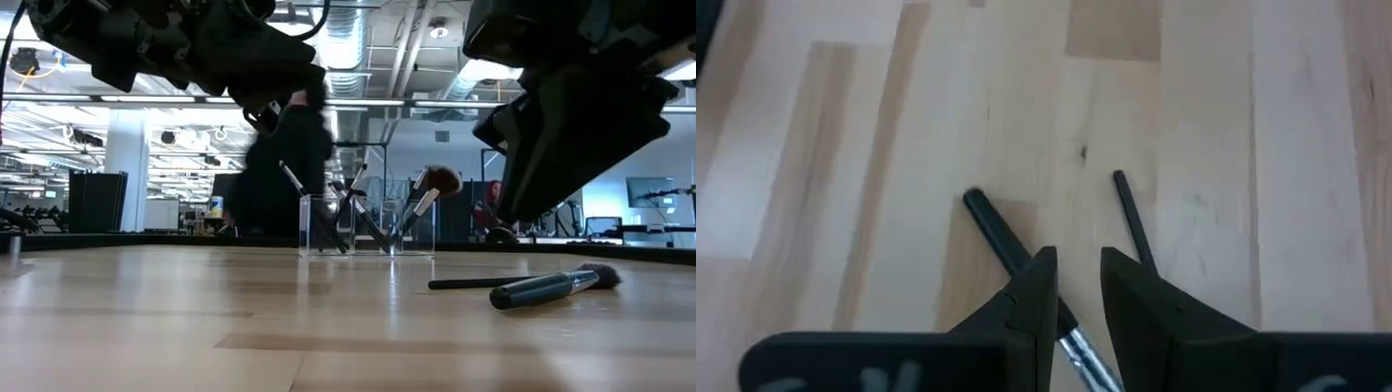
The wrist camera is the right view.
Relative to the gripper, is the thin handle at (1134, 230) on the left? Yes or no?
no
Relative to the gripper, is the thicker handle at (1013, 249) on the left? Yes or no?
yes
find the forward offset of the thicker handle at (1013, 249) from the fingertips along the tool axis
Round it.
3 cm
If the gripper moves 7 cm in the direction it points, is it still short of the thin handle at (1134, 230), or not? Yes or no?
no
